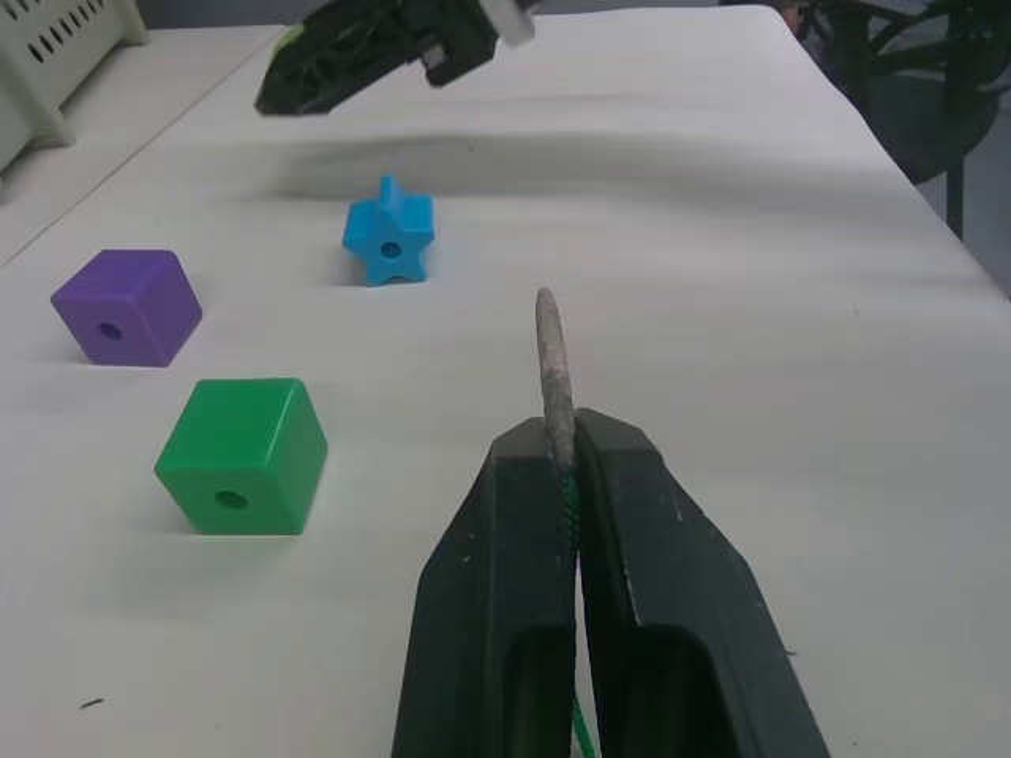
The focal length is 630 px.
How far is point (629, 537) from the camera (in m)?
0.066
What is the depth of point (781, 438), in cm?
17.3
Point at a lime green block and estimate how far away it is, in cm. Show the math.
Position in the image: (244, 457)
Endpoints: (160, 457), (324, 457)
Size in the image = 324 - 160 = 164 px
Physical size: about 4.1 cm
Depth = focal length * physical size / size in the image = 630 * 4.1 / 164 = 15.8 cm
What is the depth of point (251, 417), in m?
0.151
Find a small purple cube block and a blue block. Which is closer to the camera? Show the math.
Small purple cube block: pixel (128, 307), depth: about 19.6 cm
Blue block: pixel (390, 228), depth: about 22.3 cm
Compare the depths: 19.6 < 22.3
Closer to the camera: small purple cube block
